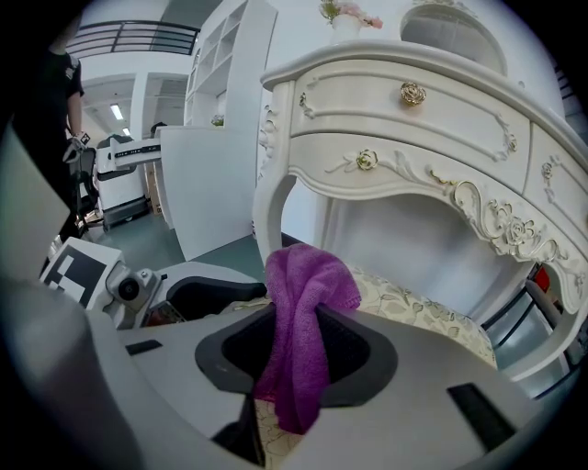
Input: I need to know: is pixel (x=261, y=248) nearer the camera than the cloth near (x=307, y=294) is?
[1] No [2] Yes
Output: [1] No
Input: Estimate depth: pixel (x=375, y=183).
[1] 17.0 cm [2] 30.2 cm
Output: [1] 17.0 cm
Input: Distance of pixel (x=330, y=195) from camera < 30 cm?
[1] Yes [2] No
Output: [1] Yes
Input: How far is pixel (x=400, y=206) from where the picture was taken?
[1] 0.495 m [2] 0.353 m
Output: [1] 0.495 m
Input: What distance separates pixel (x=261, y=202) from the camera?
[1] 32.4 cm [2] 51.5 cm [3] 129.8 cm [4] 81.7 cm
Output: [1] 32.4 cm
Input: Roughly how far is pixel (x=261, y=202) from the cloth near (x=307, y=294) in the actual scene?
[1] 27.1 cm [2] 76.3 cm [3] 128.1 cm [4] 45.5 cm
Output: [1] 27.1 cm
